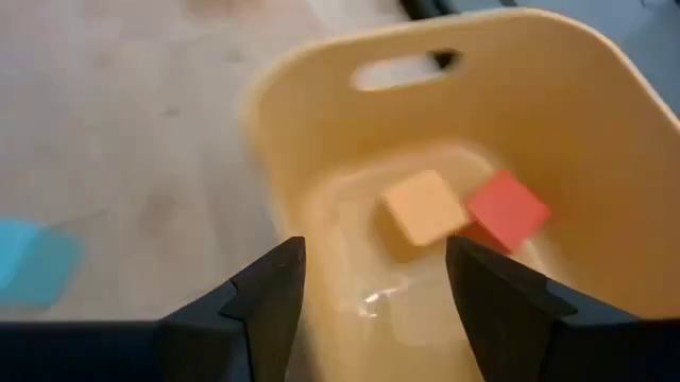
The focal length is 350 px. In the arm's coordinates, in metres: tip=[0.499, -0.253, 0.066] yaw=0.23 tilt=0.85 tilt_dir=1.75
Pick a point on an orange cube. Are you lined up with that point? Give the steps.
Orange cube: at (422, 207)
Where the gripper would land if lowered straight down: (356, 292)
Offset right in the picture ≈ 0.026 m
Offset up in the picture ≈ 0.030 m
Picture right, in the arm's axes = (cos(yaw), sin(yaw)) = (cos(0.23), sin(0.23)) = (0.974, 0.228)
Picture up, in the arm's axes = (-sin(yaw), cos(yaw)) = (-0.228, 0.974)
Move = offset right · picture right + offset up · picture up = 0.026 · (0.974, 0.228) + 0.030 · (-0.228, 0.974) = (0.018, 0.035) m
New position = tip + move = (0.499, -0.253) + (0.018, 0.035) = (0.517, -0.218) m
Distance to move = √(0.018² + 0.035²) = 0.039 m
Lined up (within 0.02 m)? 0.039 ≥ 0.02, so no
